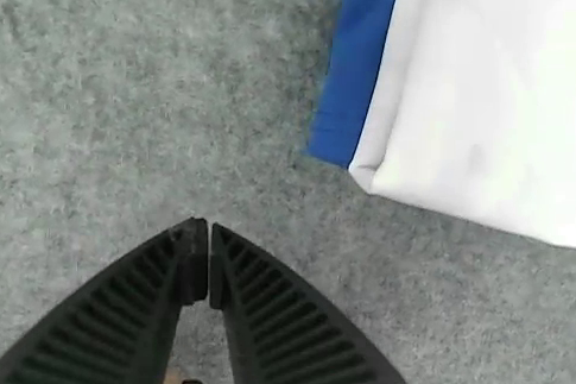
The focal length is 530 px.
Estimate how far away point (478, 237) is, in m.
0.253
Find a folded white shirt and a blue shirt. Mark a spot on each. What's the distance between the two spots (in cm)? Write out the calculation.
Folded white shirt: pixel (507, 52), depth ≈ 18.8 cm
Blue shirt: pixel (369, 27), depth ≈ 20.0 cm
Offset across the image ≈ 4.7 cm
Depth offset = 20.0 − 18.8 = 1.2 cm
Total distance = √(offset across the image² + depth offset²) = √(4.7² + 1.2²) = 4.9 cm
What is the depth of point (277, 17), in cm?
22.7
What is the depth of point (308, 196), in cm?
24.4
